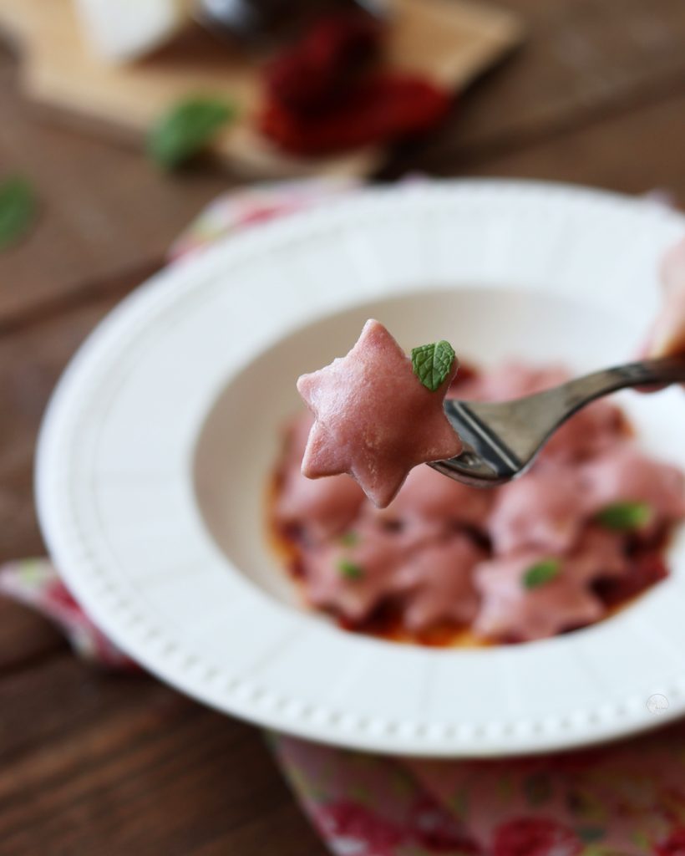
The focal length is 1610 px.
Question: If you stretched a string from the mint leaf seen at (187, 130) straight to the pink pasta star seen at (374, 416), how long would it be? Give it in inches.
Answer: 17.3

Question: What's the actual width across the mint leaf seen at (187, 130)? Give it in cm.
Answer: 2.5

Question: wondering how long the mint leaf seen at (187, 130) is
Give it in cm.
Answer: 4.6

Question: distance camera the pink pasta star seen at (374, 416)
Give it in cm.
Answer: 38.0

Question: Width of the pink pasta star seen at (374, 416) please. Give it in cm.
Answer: 4.2

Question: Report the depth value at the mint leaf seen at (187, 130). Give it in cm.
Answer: 78.7

